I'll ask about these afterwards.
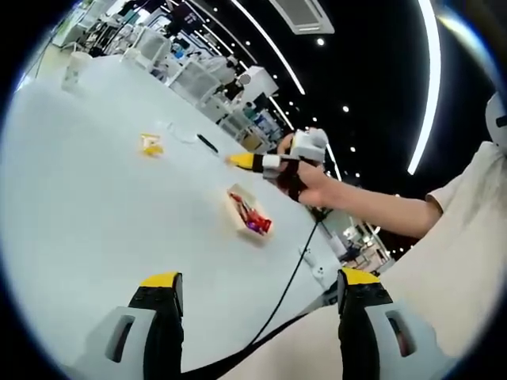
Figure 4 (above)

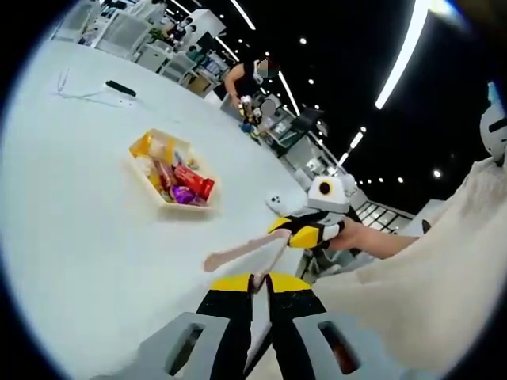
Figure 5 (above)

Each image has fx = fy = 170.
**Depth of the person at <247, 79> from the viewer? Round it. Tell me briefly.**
I'd say 129 cm.

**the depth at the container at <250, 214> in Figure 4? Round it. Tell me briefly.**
Depth: 49 cm.

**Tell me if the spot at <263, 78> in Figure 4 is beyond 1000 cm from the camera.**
no

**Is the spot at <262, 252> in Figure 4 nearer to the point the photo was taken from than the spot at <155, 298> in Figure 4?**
no

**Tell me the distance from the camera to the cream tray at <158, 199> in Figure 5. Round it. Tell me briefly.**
21 cm.

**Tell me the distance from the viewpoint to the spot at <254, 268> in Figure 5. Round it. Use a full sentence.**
The camera is 31 cm from the spot at <254, 268> in Figure 5.

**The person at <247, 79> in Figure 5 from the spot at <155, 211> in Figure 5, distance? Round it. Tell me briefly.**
Roughly 152 cm in a straight line.

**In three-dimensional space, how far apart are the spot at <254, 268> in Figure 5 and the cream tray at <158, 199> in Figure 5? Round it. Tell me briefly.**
They're about 22 cm apart.

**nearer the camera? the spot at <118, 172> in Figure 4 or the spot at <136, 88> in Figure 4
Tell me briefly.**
It's the spot at <118, 172> in Figure 4.

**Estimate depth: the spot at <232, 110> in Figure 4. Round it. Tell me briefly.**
It's 307 cm away.

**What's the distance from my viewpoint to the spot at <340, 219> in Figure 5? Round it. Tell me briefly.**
The depth is 26 cm.

